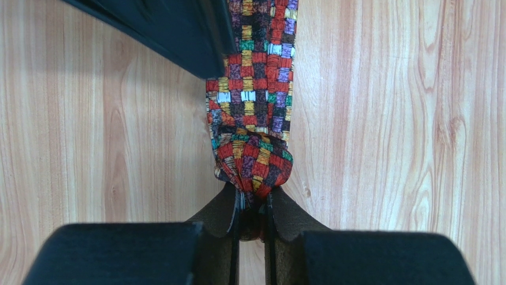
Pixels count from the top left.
(1) Is 8 cm more than the distance from the fingertips to the fabric at (248, 95)?
Solution: yes
